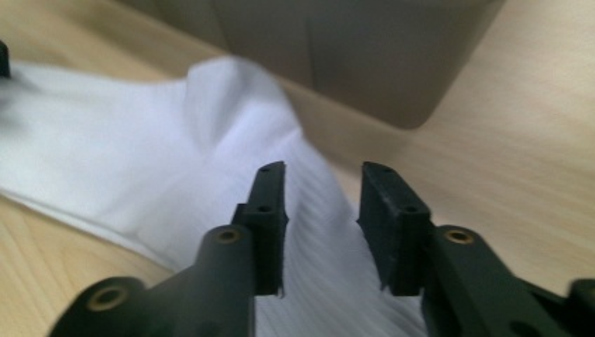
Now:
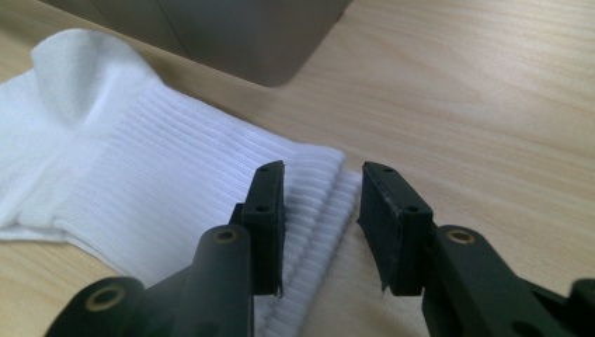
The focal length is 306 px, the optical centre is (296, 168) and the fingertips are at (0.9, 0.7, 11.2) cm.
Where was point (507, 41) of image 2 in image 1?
out of view
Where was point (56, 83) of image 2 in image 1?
[203, 104]
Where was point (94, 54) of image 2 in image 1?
[241, 85]
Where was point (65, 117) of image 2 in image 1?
[199, 139]
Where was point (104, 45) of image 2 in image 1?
[253, 80]
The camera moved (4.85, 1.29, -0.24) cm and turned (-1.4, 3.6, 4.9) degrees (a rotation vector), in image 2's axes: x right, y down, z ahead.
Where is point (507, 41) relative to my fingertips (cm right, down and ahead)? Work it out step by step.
In image 1: out of view, so can't triangulate
Estimated depth ≈ 15.2 cm
Right of the camera ≈ 10.6 cm
Down from the camera ≈ -6.4 cm
Offset = (right, down, depth) - fingertips = (10.6, -6.4, 15.2) - (0.9, 0.7, 11.2) = (9.7, -7.1, 4.0) cm
Between the fingers? no
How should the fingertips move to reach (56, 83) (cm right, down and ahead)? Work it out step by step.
In image 1: (203, 104)
Lens distortion: small
With the camera's turn undone = (203, 104) rotated by (1.4, -3.6, -4.9) degrees = (175, 104)
Parallax in x = 175 - 56 = 119 px
Pixels from centre = 175 - 296 = -121 px
Depth = (focal length * move right - pixels from centre * move ahead) / parallax = (306 * 4.85 - (-121) * (-0.24)) / 119 = (1484.1 - 29.04) / 119 = 1455.06 / 119 = 12.2 cm
Right of the camera = (x - centre x) * depth / focal length = (56 - 296) * 12.2 / 306 = -9.6 cm
Down from the camera = (y - centre y) * depth / focal length = (83 - 168) * 12.2 / 306 = -3.4 cm
Offset = (right, down, depth) - fingertips = (-9.6, -3.4, 12.2) - (0.9, 0.7, 11.2) = (-10.5, -4.1, 1.0) cm
Between the fingers? no
